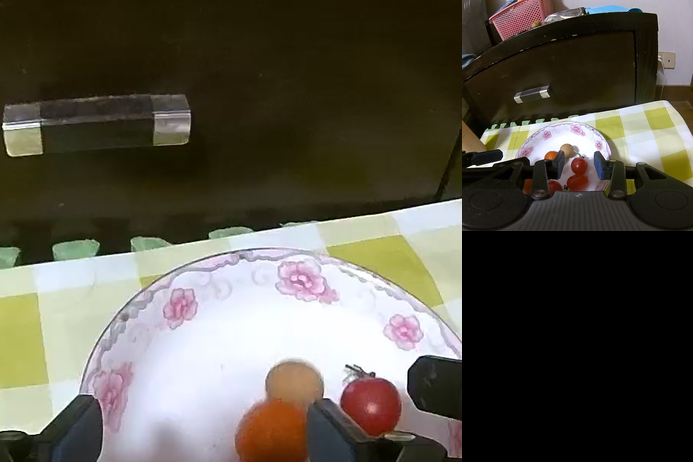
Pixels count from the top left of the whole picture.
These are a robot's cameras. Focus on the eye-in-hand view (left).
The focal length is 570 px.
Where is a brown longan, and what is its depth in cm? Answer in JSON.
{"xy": [294, 381], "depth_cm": 23.4}
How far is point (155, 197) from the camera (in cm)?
30.7
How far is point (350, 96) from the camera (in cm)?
28.7
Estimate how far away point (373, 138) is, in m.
0.310
